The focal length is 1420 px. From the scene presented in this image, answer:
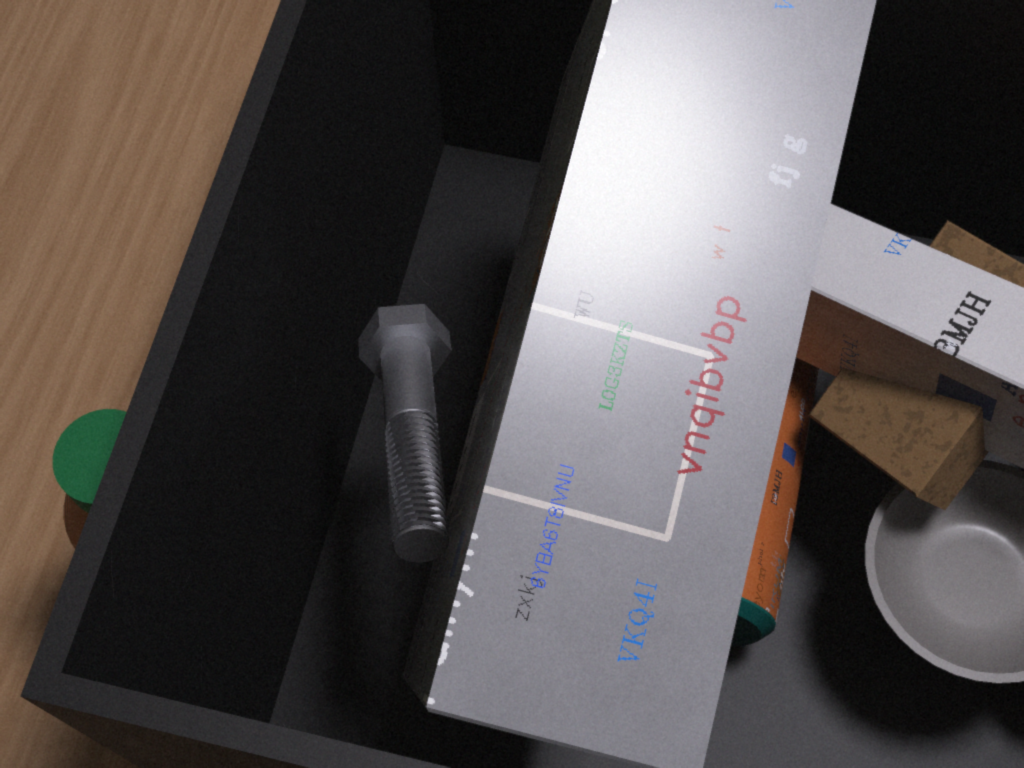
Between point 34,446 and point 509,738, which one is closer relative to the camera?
point 509,738

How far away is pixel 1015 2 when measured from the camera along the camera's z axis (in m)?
0.462

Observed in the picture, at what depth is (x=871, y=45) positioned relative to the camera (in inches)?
19.60

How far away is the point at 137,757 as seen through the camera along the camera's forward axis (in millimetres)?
378

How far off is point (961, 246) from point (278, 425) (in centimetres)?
23.1

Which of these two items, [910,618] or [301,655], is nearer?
[910,618]

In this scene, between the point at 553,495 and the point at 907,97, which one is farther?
the point at 907,97

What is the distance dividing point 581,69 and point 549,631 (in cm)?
15.8

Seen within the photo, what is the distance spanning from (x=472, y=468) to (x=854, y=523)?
228 millimetres

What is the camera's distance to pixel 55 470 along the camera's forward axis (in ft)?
1.370

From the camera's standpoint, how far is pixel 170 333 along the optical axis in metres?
0.347

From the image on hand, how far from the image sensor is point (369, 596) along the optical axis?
21.34 inches

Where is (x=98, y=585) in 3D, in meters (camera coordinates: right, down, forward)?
(-0.094, 0.046, 0.325)

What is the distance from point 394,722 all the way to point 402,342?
16.3cm

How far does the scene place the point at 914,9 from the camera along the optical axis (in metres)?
0.476

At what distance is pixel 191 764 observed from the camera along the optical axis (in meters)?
0.361

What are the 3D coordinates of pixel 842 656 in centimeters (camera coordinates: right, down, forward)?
(12.3, 10.2, 53.0)
